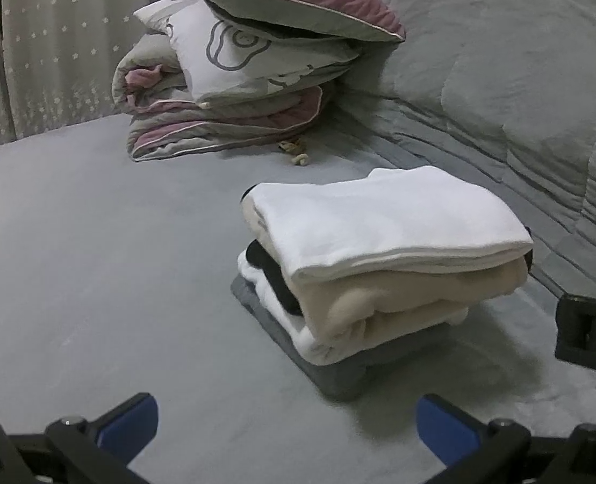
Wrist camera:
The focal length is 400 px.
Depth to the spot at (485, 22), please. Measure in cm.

52.5 cm

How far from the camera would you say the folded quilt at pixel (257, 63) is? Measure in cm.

76.3 cm

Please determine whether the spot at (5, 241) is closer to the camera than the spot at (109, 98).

yes

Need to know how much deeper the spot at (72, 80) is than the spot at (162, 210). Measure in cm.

127.5 cm

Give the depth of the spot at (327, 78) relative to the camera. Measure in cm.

83.8 cm

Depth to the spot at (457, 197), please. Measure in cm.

28.9 cm

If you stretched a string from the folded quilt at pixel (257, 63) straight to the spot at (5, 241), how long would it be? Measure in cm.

58.0 cm

